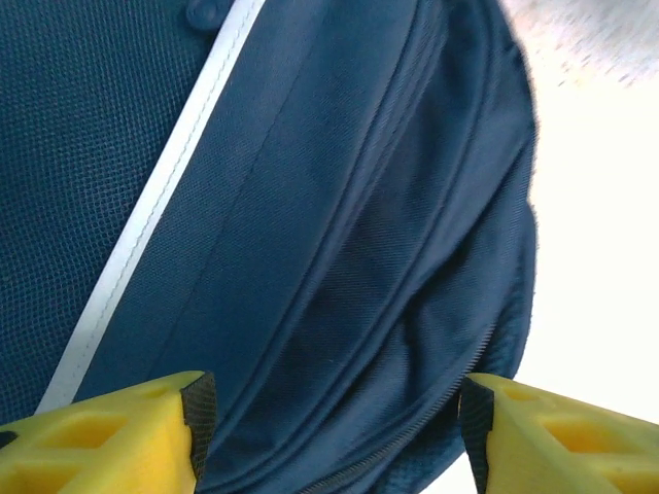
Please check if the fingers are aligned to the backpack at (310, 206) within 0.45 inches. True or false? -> False.
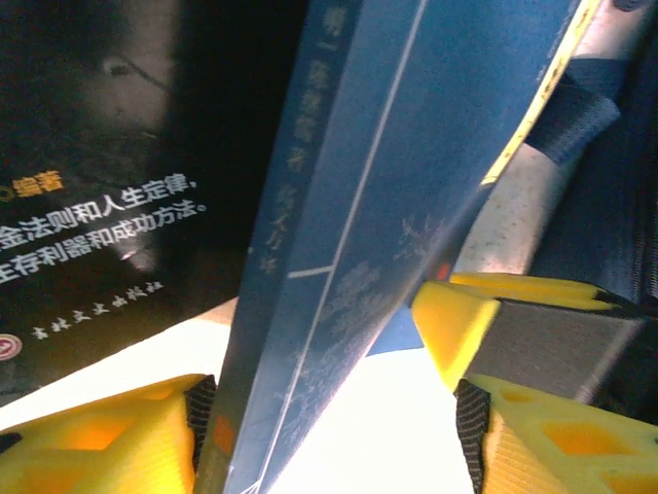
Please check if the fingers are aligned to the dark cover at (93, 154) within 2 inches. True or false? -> False.
